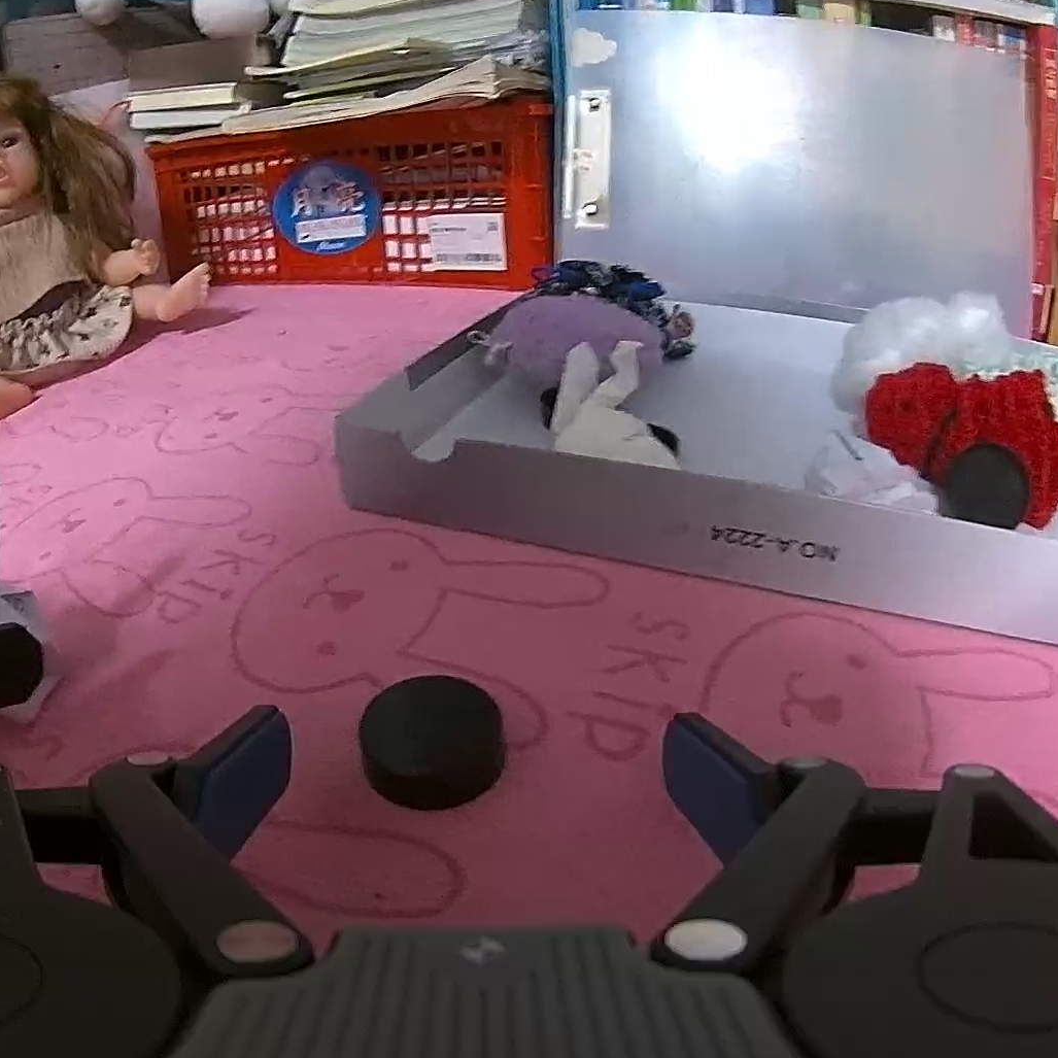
If a box is put right beside the black disc on its left-hand side in the picture, is it horizontally closer to the black round puck than the black disc is?
(A) yes (B) no
=> (A)
If you read the image row by row starting at the bottom edge, which of the black disc or the black round puck comes up first?
(A) the black round puck (B) the black disc
=> (A)
If the picture loses rows of pixels from its bottom, does the black disc outlast the black round puck?
(A) no (B) yes
=> (B)
In the camera's view, should the gripper head left or right to get from the black round puck to the black disc?
(A) right (B) left
=> (A)
